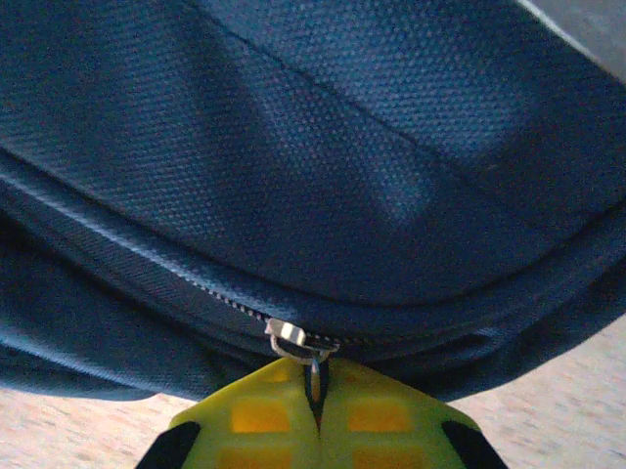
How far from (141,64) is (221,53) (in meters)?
0.013

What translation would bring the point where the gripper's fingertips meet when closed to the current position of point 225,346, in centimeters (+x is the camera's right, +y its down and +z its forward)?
(-2.5, -0.6, 0.7)

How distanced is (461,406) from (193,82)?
14.6cm

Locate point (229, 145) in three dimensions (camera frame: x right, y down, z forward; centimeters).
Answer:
(-1.4, -1.6, 6.4)

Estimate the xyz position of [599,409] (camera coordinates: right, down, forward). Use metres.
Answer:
(0.106, 0.064, 0.142)

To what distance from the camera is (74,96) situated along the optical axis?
0.207 feet

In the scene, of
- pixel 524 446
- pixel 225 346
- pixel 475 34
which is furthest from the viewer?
pixel 524 446

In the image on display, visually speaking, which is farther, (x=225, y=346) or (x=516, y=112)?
(x=225, y=346)

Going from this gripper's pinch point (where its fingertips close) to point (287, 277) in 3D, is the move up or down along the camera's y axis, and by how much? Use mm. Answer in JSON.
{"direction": "up", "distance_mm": 27}

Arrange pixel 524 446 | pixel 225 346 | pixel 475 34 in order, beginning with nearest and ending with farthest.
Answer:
pixel 475 34 → pixel 225 346 → pixel 524 446

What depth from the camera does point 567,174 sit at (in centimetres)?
6.7

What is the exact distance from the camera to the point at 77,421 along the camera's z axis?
0.165 m

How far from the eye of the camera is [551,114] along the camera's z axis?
0.204 ft

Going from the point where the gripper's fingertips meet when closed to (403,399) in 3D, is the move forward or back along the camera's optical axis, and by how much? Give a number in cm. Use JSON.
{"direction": "back", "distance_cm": 2.3}

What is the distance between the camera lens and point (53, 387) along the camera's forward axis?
0.347 ft

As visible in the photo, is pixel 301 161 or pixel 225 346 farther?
pixel 225 346

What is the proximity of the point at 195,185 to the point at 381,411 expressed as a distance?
0.172 ft

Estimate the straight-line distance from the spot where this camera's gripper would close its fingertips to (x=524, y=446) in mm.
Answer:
106

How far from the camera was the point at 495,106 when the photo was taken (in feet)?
0.199

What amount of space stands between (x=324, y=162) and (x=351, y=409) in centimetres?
4.4

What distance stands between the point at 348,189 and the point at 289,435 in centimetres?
4.1

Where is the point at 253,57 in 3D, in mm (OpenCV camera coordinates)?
(-10, -29, 61)

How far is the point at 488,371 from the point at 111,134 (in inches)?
4.09

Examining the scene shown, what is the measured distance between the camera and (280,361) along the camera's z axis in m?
0.087

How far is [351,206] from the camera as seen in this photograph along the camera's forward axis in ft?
0.220

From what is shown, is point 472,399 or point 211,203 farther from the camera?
point 472,399

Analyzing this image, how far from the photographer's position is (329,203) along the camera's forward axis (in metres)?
0.067
